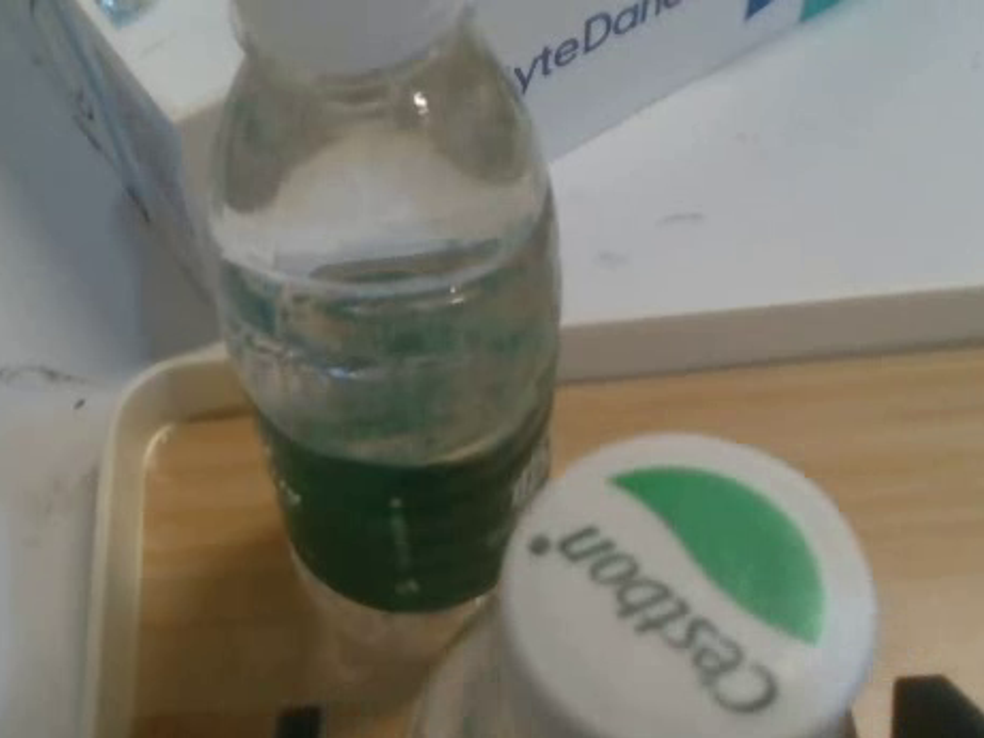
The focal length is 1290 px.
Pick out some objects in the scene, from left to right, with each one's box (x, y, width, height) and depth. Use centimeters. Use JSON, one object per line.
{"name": "white box", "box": [30, 0, 809, 279], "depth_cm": 30.0}
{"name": "clear plastic water bottle", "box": [209, 0, 350, 689], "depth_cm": 18.9}

